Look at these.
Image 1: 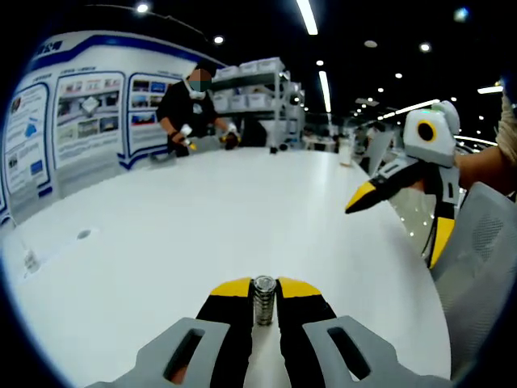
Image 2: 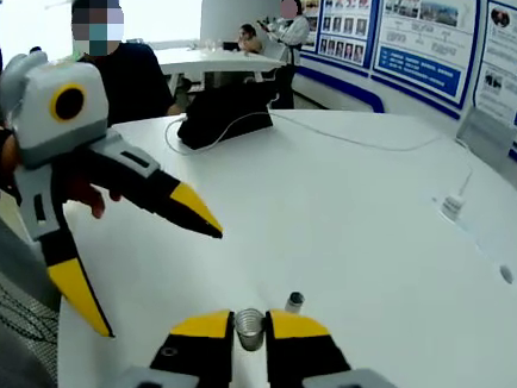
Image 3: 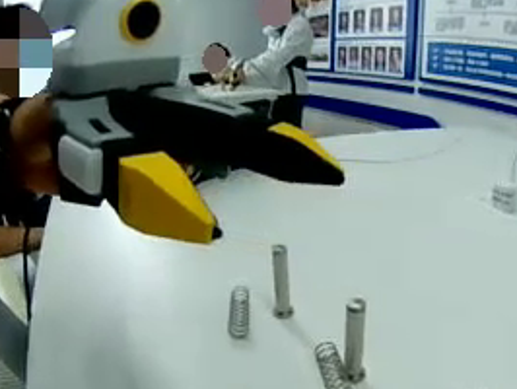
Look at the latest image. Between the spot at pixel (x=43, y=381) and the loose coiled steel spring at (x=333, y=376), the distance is 0.21 m.
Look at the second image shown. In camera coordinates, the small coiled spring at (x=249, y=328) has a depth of 0.11 m.
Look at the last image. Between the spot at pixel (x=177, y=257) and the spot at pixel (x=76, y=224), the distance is 0.22 m.
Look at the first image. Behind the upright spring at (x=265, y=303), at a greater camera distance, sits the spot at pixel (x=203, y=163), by 0.76 m.
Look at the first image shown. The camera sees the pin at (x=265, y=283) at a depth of 0.10 m.
